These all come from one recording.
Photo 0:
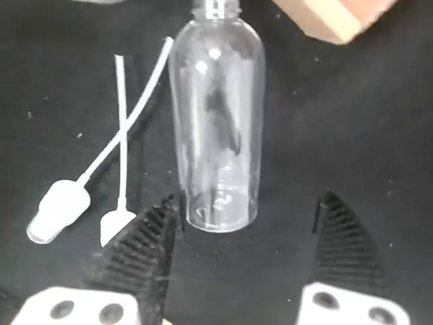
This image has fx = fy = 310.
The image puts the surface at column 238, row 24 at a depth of 11.5 cm.
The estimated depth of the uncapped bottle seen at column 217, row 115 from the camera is 12.0 cm.
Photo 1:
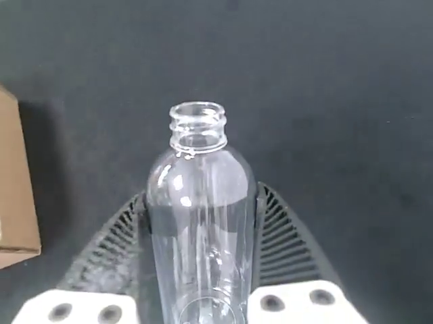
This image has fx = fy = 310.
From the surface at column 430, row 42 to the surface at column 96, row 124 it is 31.6 cm.
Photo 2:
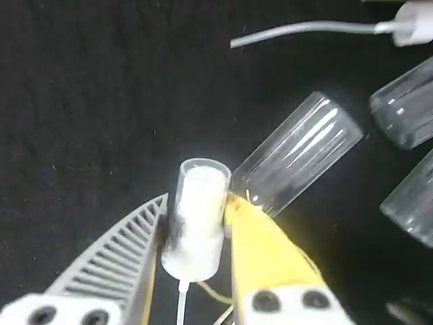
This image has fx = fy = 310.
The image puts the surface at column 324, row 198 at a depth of 23.7 cm.
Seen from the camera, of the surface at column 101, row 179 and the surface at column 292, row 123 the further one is the surface at column 101, row 179.
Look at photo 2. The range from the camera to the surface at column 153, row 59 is 23.6 cm.
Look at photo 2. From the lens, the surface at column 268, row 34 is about 21.5 cm away.
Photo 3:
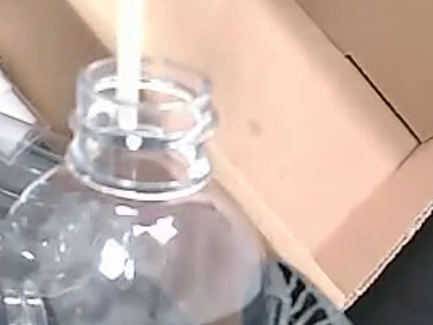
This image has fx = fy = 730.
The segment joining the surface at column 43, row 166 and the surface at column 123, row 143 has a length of 8.8 cm.
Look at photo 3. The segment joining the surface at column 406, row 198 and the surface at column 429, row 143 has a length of 6.5 cm.
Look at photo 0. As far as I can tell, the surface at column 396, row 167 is 17.4 cm from the camera.
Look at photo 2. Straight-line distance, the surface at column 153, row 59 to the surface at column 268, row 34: 8.8 cm.
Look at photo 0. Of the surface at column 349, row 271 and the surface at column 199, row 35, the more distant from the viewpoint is the surface at column 199, row 35.
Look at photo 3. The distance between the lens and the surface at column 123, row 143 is 11.9 cm.
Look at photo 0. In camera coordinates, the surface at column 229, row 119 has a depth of 12.2 cm.
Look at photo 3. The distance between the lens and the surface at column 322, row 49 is 32.2 cm.
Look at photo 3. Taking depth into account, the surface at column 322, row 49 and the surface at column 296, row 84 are 2.8 cm apart.
